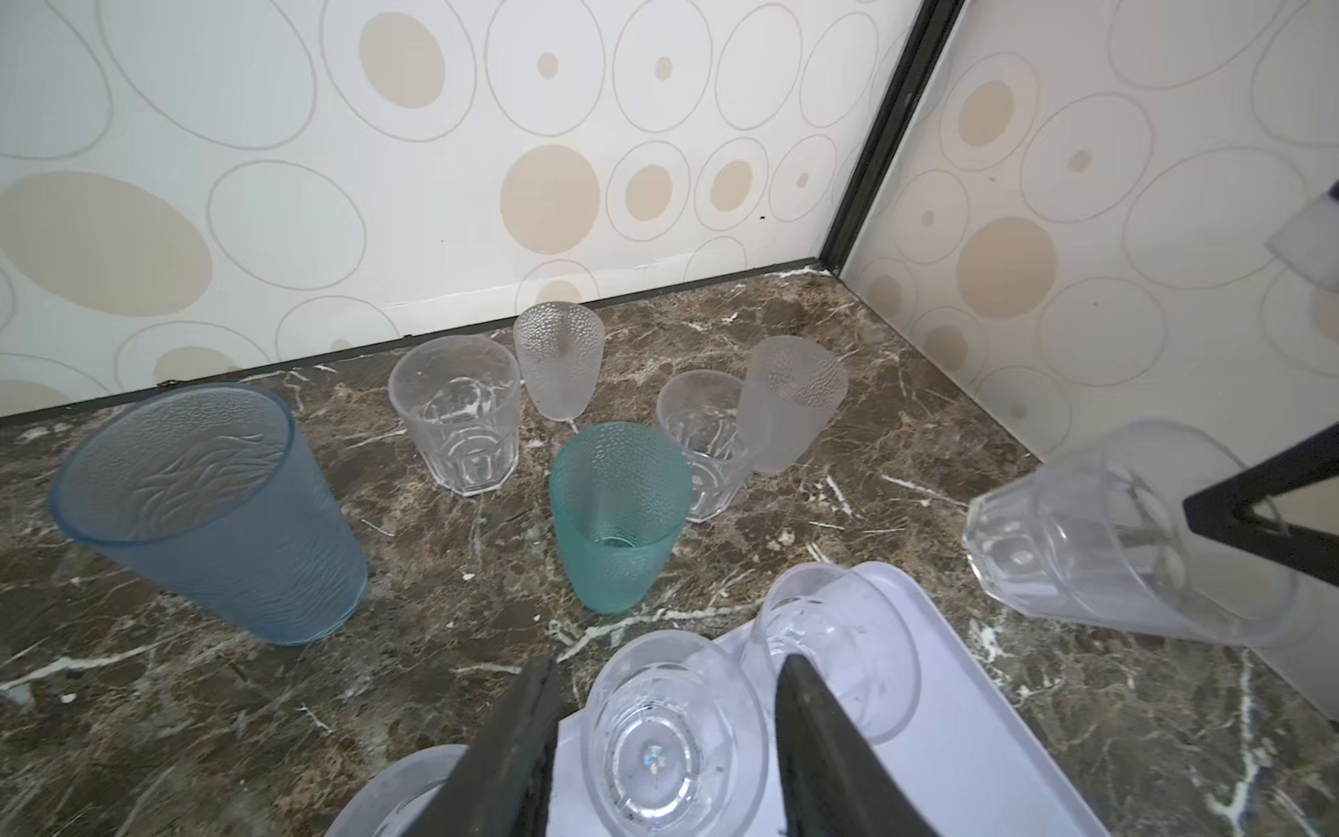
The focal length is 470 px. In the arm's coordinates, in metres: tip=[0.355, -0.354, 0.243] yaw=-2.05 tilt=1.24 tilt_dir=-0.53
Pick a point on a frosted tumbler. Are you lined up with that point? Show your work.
Frosted tumbler: pixel (192, 489)
Where the gripper would land if lowered vertically: (606, 800)
Gap right in the picture ≈ -0.221 m
Gap up in the picture ≈ 0.116 m
Picture right, in the arm's axes = (cos(yaw), sin(yaw)) = (cos(-2.05), sin(-2.05)) = (-0.461, -0.887)
Picture up, in the arm's axes = (-sin(yaw), cos(yaw)) = (0.887, -0.461)
Move = gap right × picture right + gap up × picture up = -0.221 × (-0.461, -0.887) + 0.116 × (0.887, -0.461) = (0.205, 0.143) m
Goal = tip + move = (0.355, -0.354) + (0.205, 0.143) = (0.560, -0.211) m
Length of the move = √(0.205² + 0.143²) = 0.250 m
Lined up (within 0.02 m)? 0.250 ≥ 0.02, so no
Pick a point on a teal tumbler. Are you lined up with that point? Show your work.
Teal tumbler: pixel (611, 460)
Where the gripper would land if lowered vertically: (606, 800)
Gap right in the picture ≈ -0.010 m
Gap up in the picture ≈ 0.158 m
Picture right, in the arm's axes = (cos(yaw), sin(yaw)) = (cos(-2.05), sin(-2.05)) = (-0.461, -0.887)
Picture up, in the arm's axes = (-sin(yaw), cos(yaw)) = (0.887, -0.461)
Move = gap right × picture right + gap up × picture up = -0.010 × (-0.461, -0.887) + 0.158 × (0.887, -0.461) = (0.145, -0.064) m
Goal = tip + move = (0.355, -0.354) + (0.145, -0.064) = (0.500, -0.418) m
Length of the move = √(0.145² + (-0.064)²) = 0.158 m
Lined up (within 0.02 m)? 0.158 ≥ 0.02, so no
